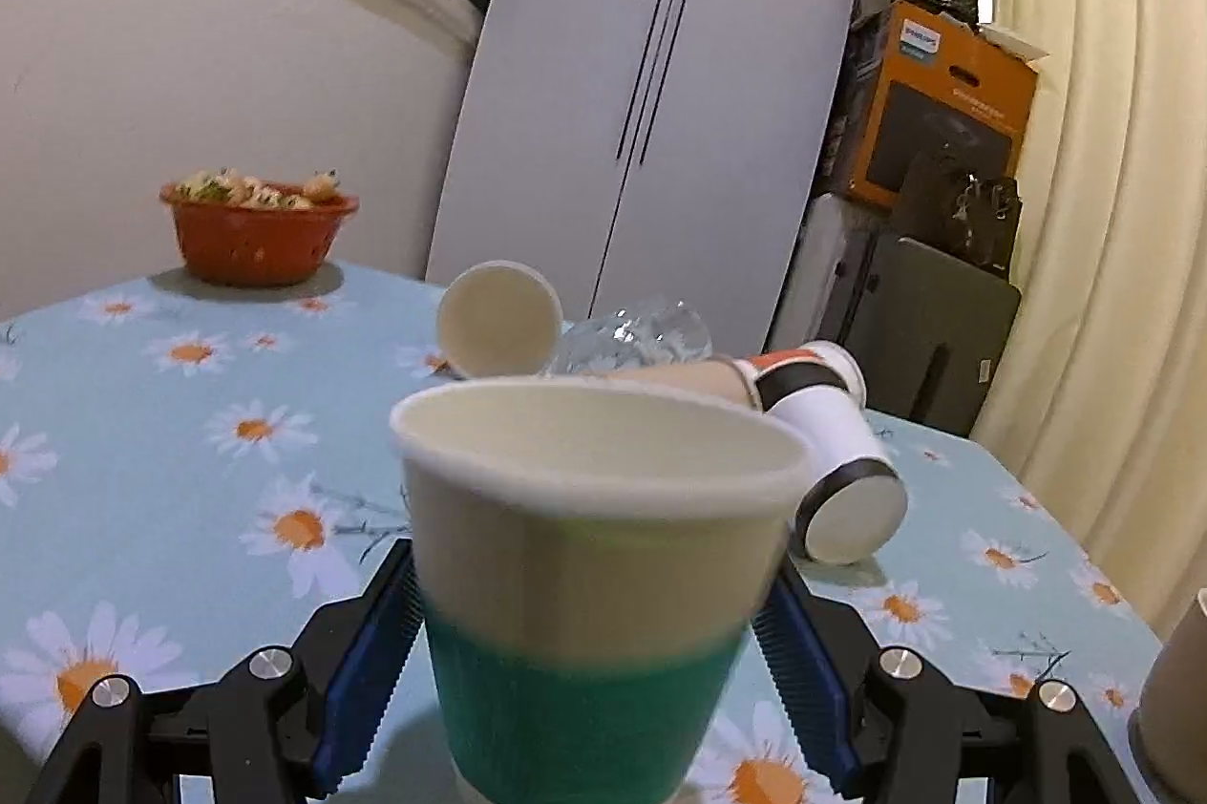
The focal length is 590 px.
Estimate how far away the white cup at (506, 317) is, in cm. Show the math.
Real size ≈ 7.4 cm
Edges: (436, 322), (561, 314)
Size in pixels = √((561 - 436)² + (322 - 314)²) = 125 px
Distance from the camera = focal length × real size / size in pixels = 590 × 7.4 / 125 = 34.9 cm
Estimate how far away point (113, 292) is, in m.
0.34
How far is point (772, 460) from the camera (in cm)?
10.0
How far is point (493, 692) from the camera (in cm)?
8.2
